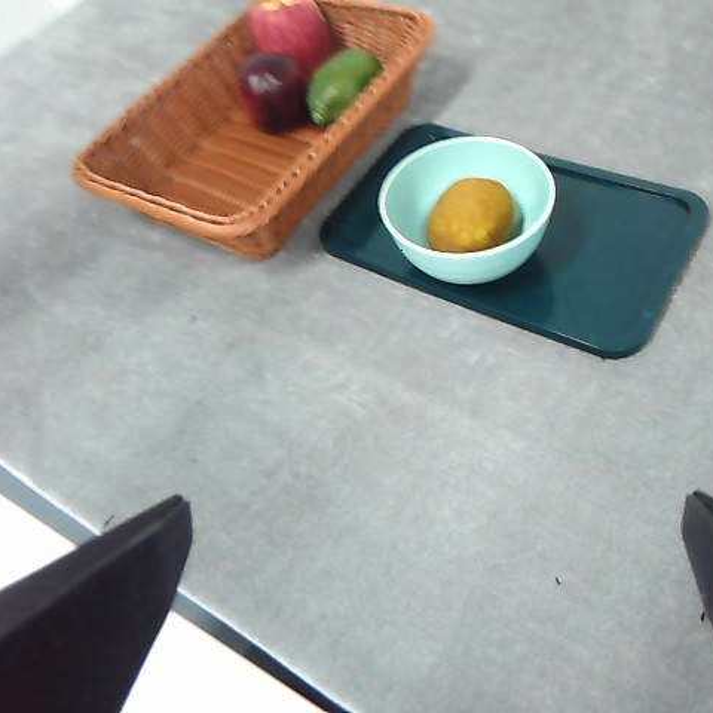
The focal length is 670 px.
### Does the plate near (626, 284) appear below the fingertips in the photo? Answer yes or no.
No

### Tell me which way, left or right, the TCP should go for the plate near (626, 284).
right

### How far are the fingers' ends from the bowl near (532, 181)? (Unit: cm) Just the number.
38.4

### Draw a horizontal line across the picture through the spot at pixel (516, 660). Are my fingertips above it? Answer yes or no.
Yes

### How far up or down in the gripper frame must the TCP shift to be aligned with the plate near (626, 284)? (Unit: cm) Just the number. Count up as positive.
-5.2

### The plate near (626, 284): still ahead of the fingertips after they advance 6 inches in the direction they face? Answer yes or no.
Yes

